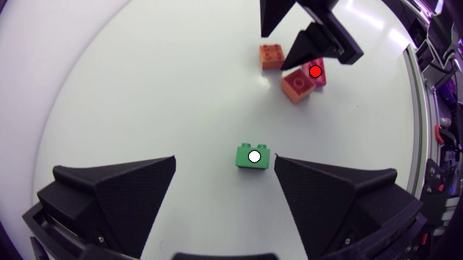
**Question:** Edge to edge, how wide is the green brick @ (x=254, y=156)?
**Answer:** 1.9 centimetres

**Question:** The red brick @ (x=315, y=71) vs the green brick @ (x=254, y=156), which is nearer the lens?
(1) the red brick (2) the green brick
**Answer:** (2)

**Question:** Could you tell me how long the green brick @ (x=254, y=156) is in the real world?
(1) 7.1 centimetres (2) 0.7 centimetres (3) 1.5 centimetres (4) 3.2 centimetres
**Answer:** (4)

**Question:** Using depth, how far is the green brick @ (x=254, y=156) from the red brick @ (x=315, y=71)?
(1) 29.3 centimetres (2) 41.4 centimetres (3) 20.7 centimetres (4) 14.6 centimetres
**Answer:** (4)

